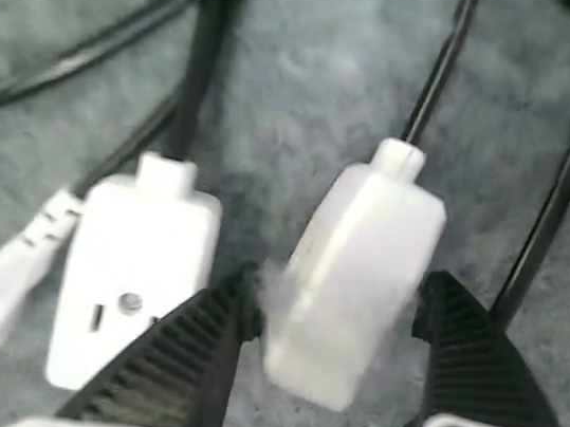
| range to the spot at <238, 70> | 10.9 cm |
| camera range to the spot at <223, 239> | 12.0 cm |
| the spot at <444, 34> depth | 10.7 cm |
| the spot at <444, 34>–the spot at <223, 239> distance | 7.1 cm |
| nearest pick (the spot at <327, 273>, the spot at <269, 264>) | the spot at <327, 273> |
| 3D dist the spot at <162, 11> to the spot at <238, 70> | 2.1 cm |
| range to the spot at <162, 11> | 10.7 cm |
